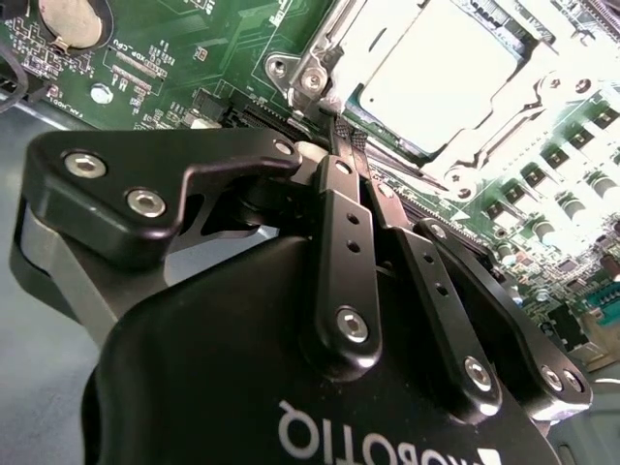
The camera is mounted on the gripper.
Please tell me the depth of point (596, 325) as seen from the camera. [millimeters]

203 millimeters

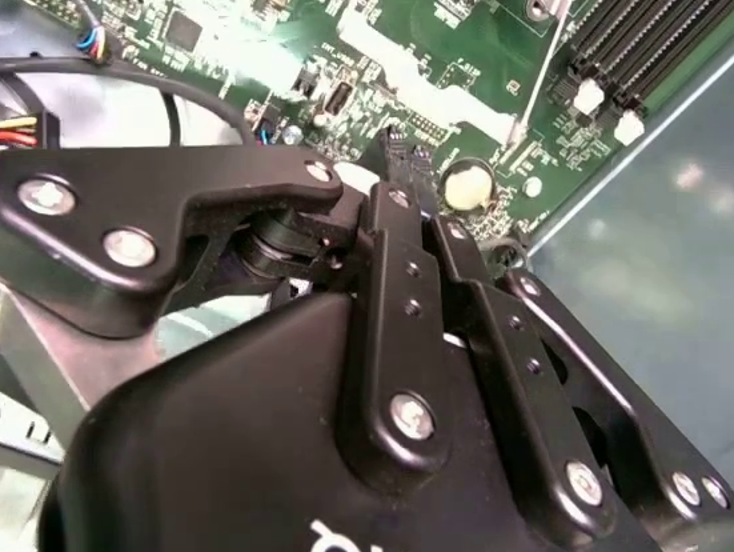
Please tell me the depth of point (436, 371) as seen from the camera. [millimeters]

80 millimeters

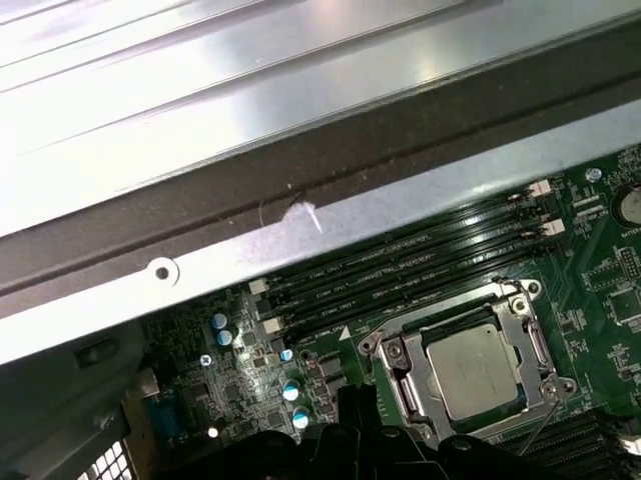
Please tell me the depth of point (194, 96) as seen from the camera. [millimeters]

233 millimeters

